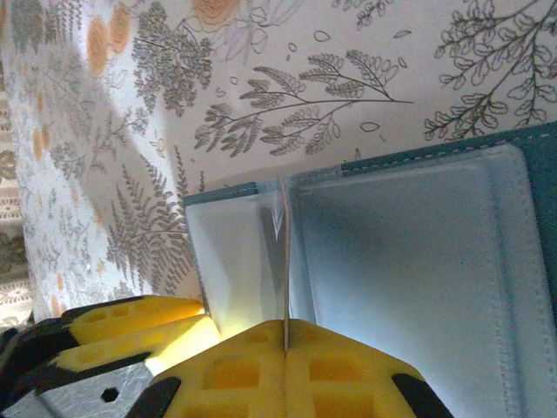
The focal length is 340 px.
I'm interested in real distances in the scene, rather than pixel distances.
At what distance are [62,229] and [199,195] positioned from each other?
26.9 cm

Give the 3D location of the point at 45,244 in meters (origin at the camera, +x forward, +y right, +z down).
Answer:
(0.420, -0.294, 0.044)

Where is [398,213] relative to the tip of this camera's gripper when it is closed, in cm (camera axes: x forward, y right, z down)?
(0.4, 3.2, -3.4)

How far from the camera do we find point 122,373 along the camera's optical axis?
12.2 cm

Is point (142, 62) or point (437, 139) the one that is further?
point (142, 62)

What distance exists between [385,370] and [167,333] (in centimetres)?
11.0

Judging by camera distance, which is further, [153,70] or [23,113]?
[23,113]

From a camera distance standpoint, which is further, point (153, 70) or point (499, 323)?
point (153, 70)

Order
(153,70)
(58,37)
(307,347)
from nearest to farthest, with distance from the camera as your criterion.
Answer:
(307,347)
(153,70)
(58,37)

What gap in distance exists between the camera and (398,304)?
4.01 inches

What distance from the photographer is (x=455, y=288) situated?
0.293 ft

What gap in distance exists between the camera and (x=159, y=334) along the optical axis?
0.146 m

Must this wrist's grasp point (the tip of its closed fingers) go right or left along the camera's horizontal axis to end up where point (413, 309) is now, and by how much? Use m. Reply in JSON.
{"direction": "right", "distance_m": 0.038}

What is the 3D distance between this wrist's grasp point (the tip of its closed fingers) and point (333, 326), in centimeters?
3.4

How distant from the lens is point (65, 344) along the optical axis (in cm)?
15.8

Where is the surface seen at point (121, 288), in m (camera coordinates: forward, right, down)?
(0.264, -0.125, 0.062)

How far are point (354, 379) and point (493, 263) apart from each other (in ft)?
0.146

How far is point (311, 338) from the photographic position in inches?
3.11

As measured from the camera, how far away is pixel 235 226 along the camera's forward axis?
0.491 ft

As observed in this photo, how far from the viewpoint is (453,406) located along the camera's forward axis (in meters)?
0.096

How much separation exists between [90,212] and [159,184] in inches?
5.19

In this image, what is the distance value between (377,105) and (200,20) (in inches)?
4.14

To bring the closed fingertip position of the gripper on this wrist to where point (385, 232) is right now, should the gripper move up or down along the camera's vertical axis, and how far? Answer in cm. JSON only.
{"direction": "up", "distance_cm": 2.9}

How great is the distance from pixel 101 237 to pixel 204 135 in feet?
0.562

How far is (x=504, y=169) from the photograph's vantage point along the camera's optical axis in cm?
7.8

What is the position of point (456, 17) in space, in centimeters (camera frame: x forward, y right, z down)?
(8.8, 4.6, -5.0)

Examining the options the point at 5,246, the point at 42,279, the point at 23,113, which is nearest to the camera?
the point at 23,113
